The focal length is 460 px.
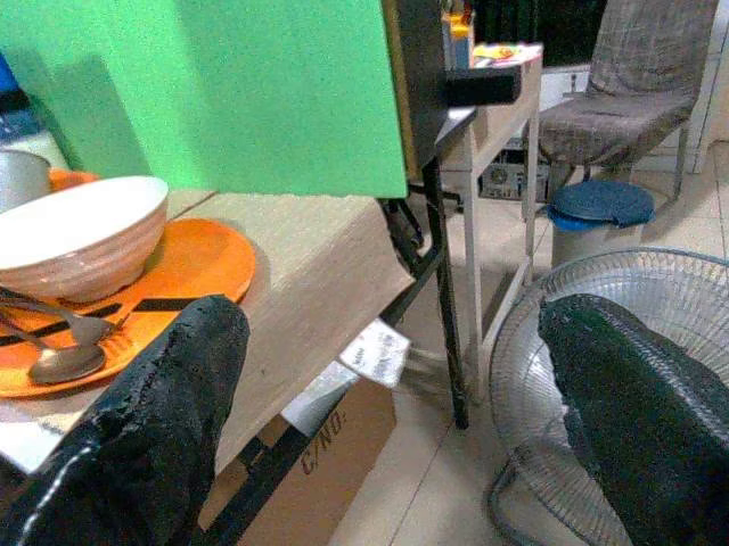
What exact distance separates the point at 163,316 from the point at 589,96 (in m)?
1.53

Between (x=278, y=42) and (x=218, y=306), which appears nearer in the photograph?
(x=218, y=306)

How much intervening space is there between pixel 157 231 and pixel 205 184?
0.732 ft

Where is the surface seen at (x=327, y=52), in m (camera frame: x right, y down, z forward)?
(-0.032, -0.187, 0.400)

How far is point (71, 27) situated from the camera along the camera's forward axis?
547 millimetres

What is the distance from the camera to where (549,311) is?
98 mm

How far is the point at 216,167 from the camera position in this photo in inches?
21.49

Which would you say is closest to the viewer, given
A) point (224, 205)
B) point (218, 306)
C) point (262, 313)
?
point (218, 306)

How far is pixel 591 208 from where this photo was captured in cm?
107.4

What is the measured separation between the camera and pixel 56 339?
0.32 m

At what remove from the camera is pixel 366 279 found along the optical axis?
44.7 centimetres

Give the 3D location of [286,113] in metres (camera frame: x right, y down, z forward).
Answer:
(-0.078, -0.153, 0.456)

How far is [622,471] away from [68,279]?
1.162ft

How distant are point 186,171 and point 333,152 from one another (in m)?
0.23

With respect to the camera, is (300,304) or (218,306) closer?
(218,306)

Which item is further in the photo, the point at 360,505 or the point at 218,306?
the point at 360,505

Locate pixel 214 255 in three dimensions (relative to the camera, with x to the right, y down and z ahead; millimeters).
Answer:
(-128, -10, 392)

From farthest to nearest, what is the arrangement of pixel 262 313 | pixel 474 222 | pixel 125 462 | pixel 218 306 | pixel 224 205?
1. pixel 474 222
2. pixel 224 205
3. pixel 262 313
4. pixel 218 306
5. pixel 125 462

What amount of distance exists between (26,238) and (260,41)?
0.27 m

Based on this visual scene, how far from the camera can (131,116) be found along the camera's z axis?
0.57 meters

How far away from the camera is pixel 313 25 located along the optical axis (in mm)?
394

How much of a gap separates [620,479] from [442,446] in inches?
36.27

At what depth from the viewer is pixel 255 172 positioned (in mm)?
518
